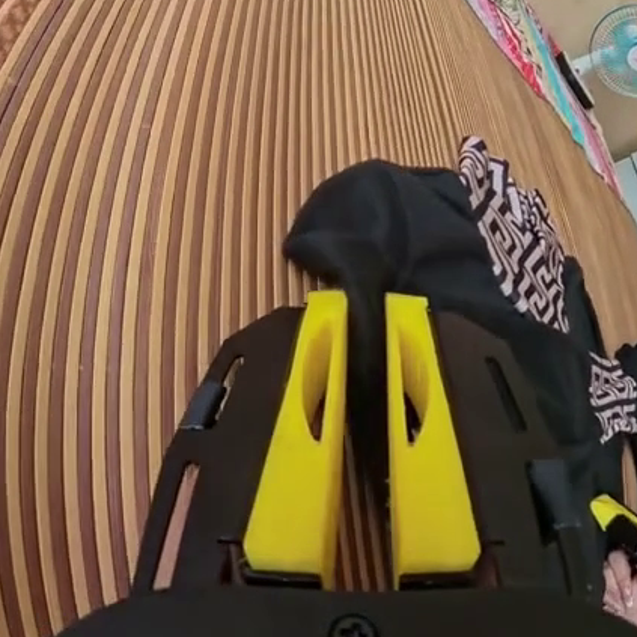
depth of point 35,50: 5 inches
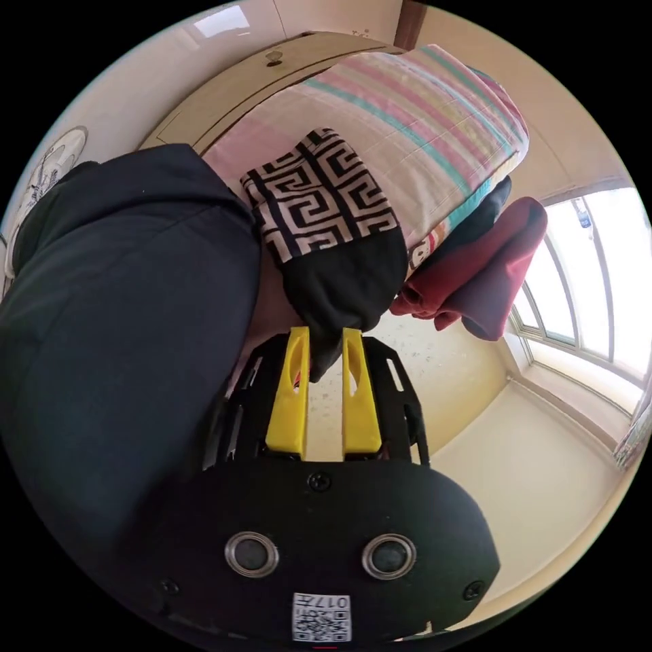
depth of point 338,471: 2 inches
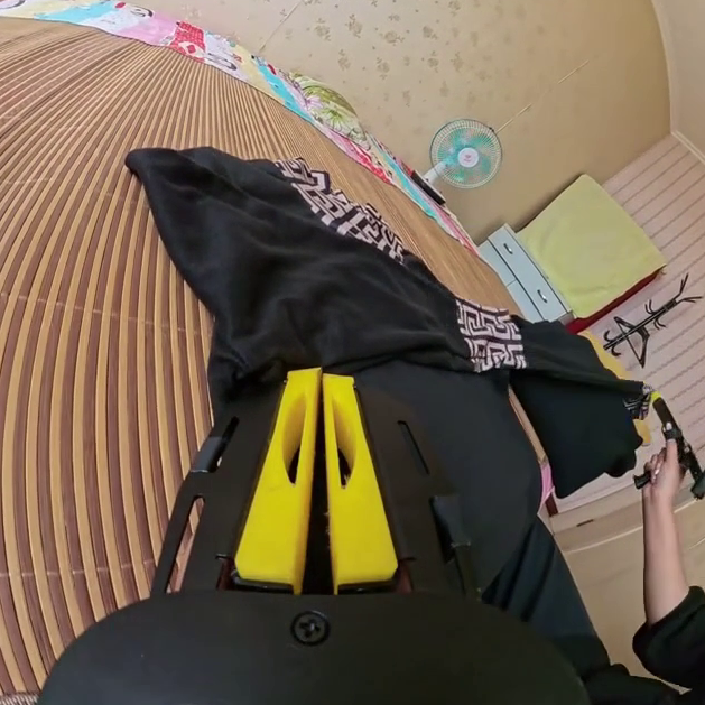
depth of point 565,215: 95 inches
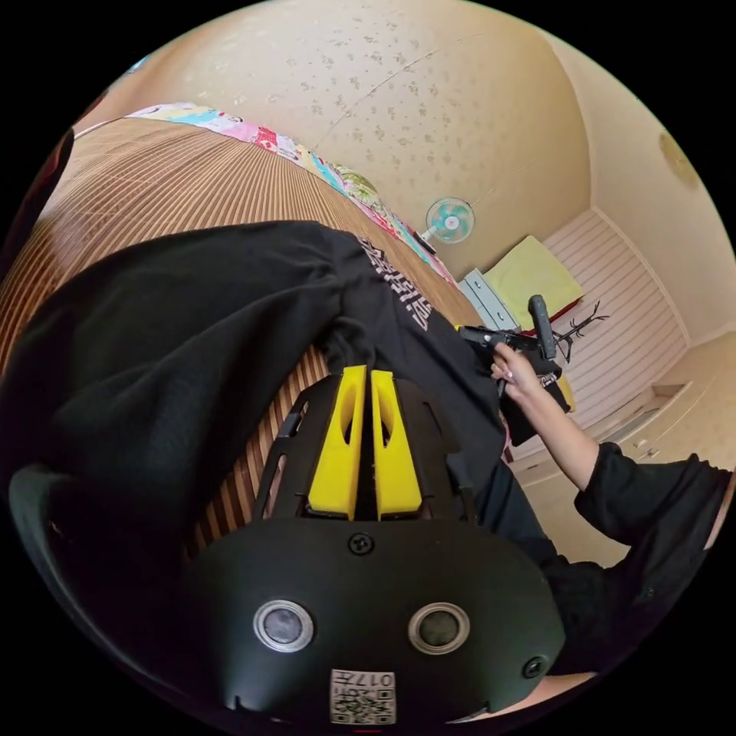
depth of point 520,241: 87 inches
